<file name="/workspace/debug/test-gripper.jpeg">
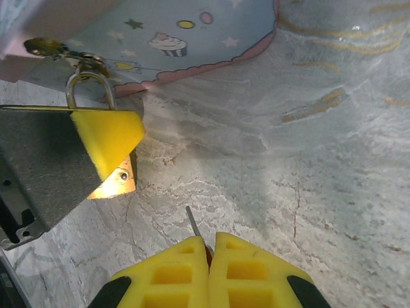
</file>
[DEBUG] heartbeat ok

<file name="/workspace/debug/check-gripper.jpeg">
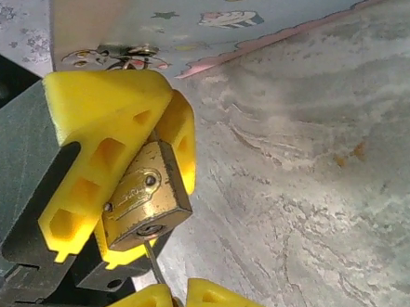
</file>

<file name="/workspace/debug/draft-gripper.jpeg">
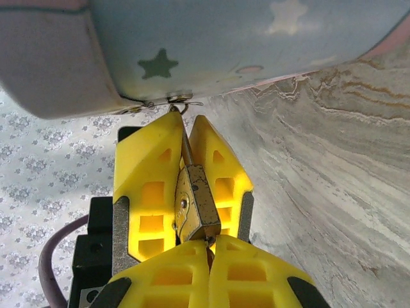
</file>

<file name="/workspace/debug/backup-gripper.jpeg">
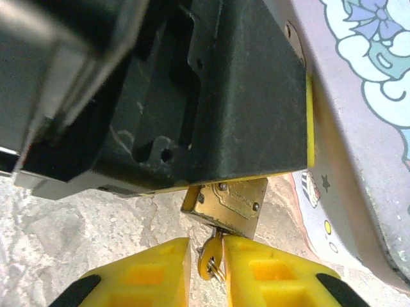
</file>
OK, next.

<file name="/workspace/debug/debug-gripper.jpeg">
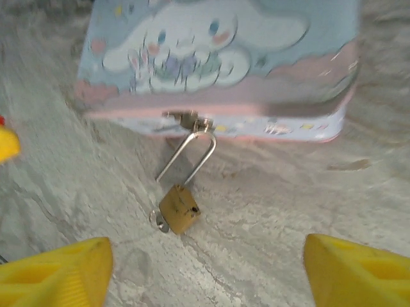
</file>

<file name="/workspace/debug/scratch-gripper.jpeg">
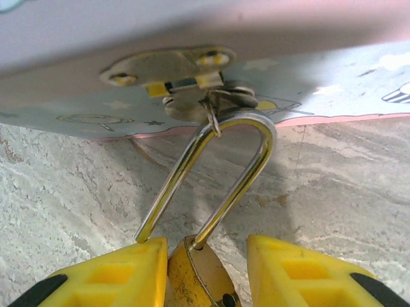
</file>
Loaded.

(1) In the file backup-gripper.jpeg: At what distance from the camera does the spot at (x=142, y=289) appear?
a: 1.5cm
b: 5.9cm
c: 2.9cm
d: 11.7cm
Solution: b
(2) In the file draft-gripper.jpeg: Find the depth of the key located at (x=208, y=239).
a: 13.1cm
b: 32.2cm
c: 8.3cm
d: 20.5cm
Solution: c
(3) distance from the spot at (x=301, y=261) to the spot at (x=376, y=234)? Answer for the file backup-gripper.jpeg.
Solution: 2.0cm
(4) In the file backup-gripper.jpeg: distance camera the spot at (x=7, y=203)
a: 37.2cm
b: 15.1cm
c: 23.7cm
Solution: b
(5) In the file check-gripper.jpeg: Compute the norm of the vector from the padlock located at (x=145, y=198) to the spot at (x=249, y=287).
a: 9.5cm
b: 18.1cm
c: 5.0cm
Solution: a
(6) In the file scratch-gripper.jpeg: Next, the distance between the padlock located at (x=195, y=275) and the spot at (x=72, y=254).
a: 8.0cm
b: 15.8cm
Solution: a
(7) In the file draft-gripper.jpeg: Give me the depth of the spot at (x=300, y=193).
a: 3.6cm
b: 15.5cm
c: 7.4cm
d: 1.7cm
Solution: b
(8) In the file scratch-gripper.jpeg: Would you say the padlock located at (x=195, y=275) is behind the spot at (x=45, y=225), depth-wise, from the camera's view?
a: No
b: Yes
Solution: a
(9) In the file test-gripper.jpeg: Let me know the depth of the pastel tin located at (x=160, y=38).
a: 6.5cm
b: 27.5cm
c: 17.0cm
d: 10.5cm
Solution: d
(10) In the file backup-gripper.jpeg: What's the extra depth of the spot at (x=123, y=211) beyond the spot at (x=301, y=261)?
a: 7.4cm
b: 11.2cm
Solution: a
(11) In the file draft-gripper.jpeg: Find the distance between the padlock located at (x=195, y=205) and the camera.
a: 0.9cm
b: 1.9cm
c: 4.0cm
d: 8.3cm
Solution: d
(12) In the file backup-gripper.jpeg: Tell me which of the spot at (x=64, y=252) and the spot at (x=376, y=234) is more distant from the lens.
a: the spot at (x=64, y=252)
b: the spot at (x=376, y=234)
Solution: a
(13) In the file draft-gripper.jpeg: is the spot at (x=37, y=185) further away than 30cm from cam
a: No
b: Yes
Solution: b
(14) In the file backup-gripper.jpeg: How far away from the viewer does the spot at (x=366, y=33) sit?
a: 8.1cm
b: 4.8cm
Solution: a
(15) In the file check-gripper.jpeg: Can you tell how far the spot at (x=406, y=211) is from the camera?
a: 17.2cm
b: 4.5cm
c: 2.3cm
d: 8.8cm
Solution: d
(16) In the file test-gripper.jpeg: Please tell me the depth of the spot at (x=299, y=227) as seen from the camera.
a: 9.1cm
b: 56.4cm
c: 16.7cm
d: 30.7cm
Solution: a
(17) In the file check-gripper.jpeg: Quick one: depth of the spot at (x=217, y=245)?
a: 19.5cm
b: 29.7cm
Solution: a
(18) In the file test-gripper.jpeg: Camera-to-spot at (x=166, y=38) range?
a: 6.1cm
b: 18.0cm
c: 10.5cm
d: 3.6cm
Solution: c
